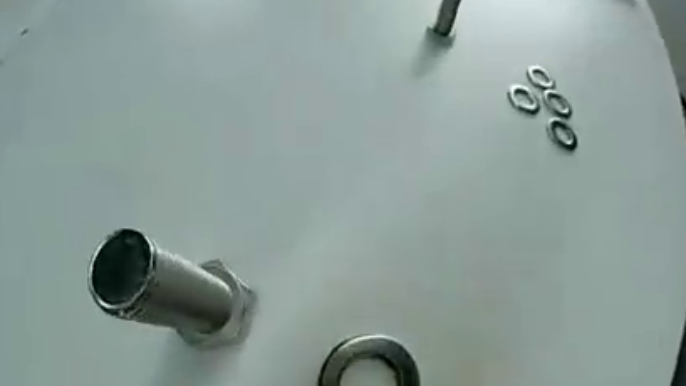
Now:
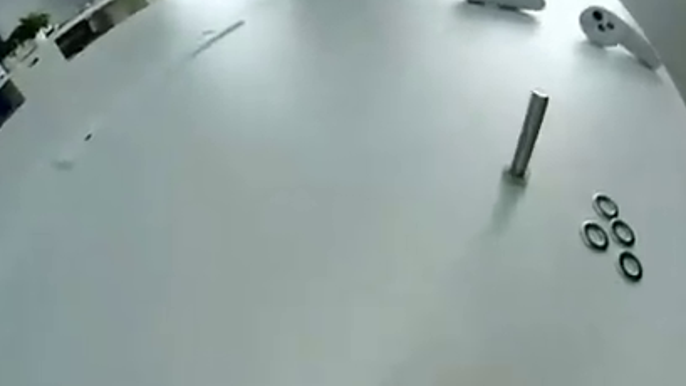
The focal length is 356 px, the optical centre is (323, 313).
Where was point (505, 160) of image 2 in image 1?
[431, 19]
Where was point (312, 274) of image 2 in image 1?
[210, 114]
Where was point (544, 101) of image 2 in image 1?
out of view
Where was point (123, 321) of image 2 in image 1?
[36, 183]
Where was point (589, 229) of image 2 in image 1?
[518, 93]
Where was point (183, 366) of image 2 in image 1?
[83, 213]
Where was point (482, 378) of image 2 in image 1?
[377, 213]
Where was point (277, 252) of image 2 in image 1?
[180, 98]
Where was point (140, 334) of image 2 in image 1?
[49, 191]
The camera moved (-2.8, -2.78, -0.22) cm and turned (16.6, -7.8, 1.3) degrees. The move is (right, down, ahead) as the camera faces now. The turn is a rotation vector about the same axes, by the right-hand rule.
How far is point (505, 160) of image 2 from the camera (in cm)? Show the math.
Match in image 1: (431, 19)
Lens distortion: too large to triangulate
Estimated depth ~ 18.3 cm
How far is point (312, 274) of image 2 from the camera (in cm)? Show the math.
Match in image 1: (210, 114)
Lens distortion: too large to triangulate
Estimated depth ~ 17.1 cm
